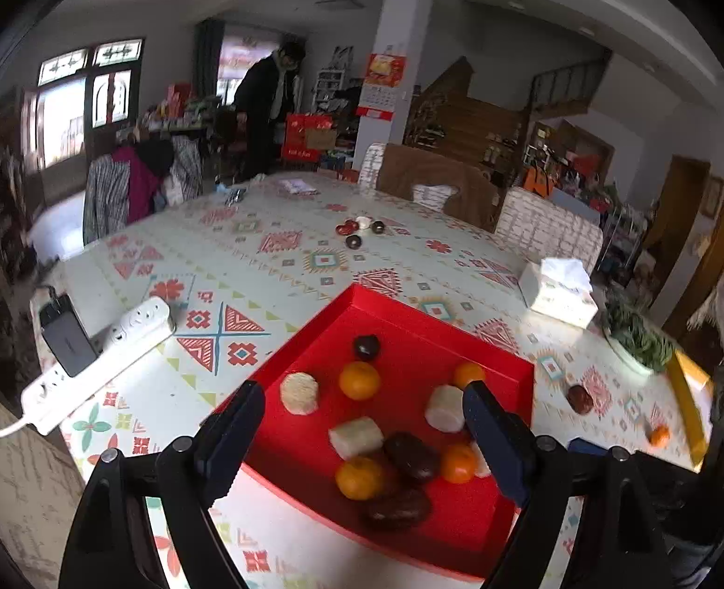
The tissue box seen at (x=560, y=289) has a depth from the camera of 39.7 centimeters.
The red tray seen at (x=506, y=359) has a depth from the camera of 28.8 centimeters.
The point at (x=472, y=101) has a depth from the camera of 338.0 centimeters.
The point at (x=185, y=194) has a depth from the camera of 88.3 centimeters.
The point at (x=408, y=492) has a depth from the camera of 16.5 centimeters.
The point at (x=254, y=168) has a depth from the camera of 288.5 centimeters.
